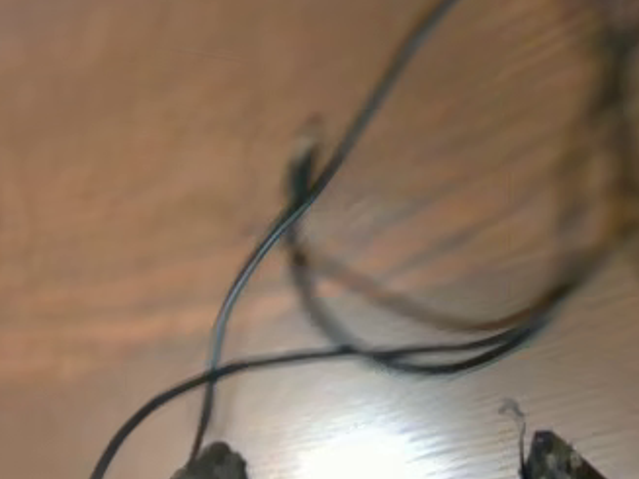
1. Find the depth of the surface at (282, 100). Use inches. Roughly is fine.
13 in
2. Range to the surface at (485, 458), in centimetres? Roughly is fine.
33 cm
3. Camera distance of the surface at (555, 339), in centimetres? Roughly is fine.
31 cm
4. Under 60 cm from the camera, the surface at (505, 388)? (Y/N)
Y
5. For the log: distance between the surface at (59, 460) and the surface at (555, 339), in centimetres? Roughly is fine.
30 cm
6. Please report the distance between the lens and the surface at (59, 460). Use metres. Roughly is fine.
0.39 m
